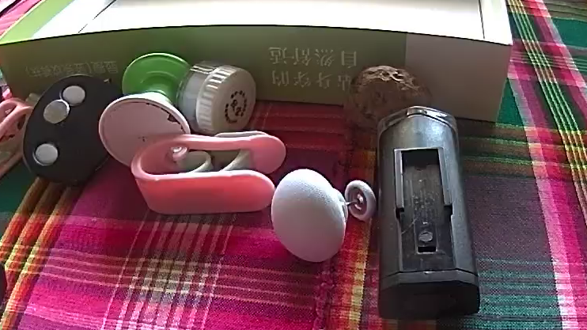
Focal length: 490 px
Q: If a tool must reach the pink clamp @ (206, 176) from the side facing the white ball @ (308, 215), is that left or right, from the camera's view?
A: right
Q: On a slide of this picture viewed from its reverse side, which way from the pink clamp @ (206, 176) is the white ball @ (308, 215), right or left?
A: left
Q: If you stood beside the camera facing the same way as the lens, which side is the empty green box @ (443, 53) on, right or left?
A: right
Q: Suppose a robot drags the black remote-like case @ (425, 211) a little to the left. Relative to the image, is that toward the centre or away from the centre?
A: toward the centre
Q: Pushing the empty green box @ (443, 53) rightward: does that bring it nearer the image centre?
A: no
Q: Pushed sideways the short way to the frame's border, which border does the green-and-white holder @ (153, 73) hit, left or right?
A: left
